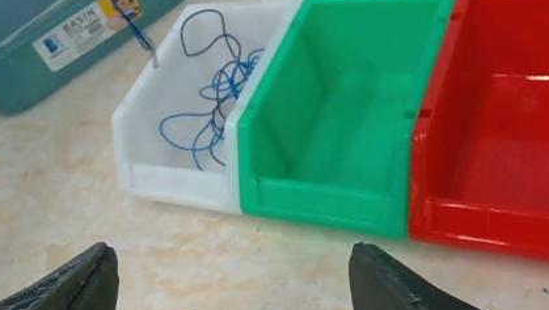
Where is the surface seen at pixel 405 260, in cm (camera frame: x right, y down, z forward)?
(8.6, 7.0, 37.4)

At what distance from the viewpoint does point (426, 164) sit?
13.23 inches

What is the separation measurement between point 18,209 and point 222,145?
0.223m

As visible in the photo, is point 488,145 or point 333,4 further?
point 333,4

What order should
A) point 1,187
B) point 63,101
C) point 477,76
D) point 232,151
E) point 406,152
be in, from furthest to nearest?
point 63,101 → point 1,187 → point 477,76 → point 232,151 → point 406,152

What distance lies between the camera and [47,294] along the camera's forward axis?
0.329 feet

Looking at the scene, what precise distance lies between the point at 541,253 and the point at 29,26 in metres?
0.735

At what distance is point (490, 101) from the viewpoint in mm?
432

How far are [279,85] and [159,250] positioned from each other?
16.3cm

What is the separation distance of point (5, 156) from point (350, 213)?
1.408 ft

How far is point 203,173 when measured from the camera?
1.386ft

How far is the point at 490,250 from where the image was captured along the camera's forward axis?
331 mm

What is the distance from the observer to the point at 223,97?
0.511 m

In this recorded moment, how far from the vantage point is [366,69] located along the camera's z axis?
0.490 m

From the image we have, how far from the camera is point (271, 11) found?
18.83 inches

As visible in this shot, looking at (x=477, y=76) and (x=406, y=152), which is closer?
(x=406, y=152)

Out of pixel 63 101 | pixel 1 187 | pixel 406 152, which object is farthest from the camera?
pixel 63 101

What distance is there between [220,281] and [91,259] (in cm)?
29.5

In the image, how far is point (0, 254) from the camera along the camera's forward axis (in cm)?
51.5

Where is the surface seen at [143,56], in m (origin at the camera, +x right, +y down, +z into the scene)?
(-0.151, -0.112, 0.647)

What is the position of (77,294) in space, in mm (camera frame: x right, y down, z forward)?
(-39, 28, 110)

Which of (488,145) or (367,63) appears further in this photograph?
(367,63)

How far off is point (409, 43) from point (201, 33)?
0.184 metres
